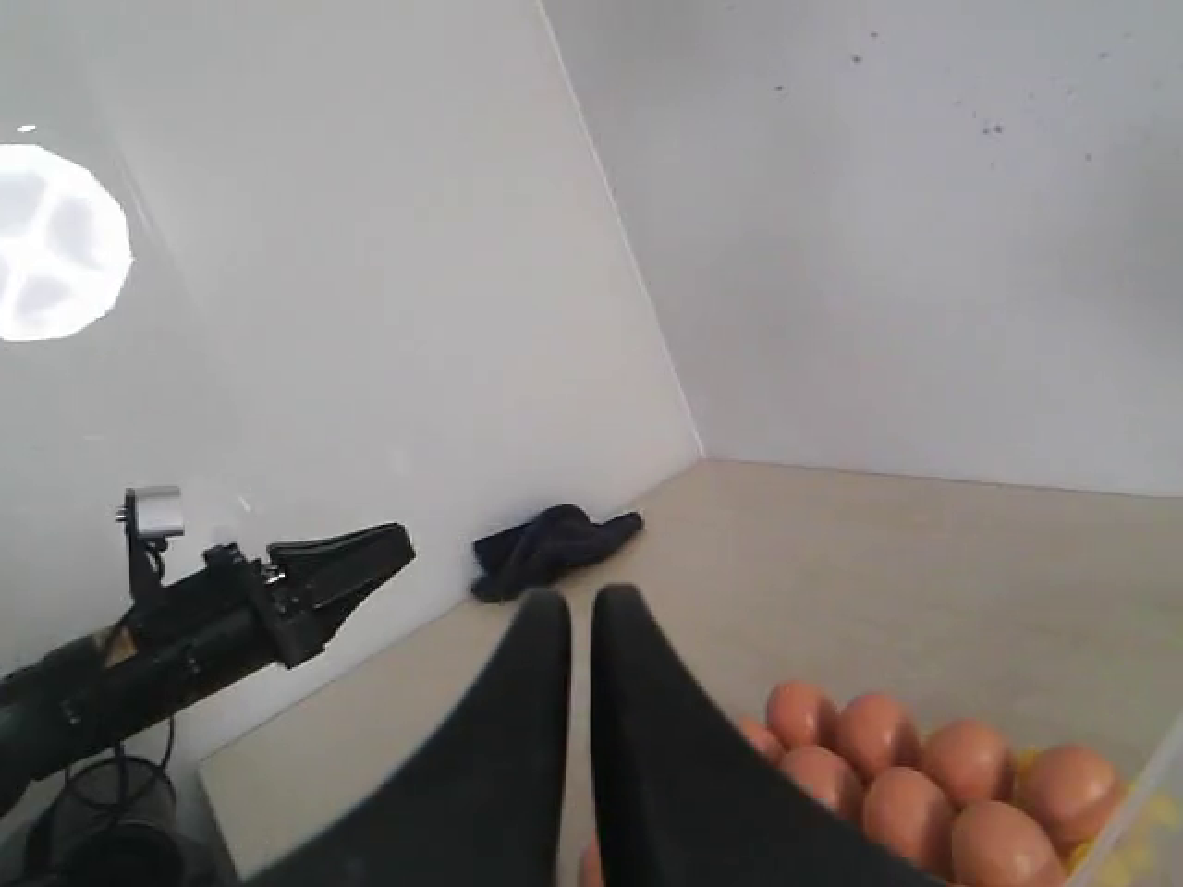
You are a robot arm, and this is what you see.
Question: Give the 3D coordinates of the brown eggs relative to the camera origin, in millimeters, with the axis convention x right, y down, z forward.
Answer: (165, 178, 452)

